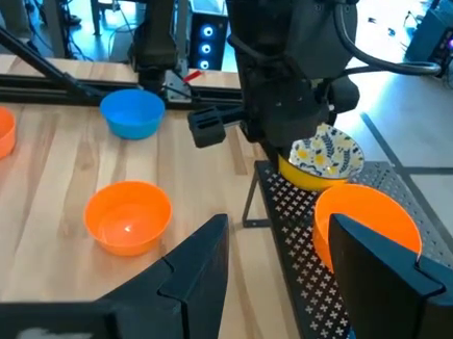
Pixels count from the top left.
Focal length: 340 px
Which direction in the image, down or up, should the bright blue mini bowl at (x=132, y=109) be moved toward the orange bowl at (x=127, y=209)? Down.
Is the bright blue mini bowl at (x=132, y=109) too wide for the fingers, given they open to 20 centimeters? No.
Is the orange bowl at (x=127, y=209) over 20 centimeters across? No.
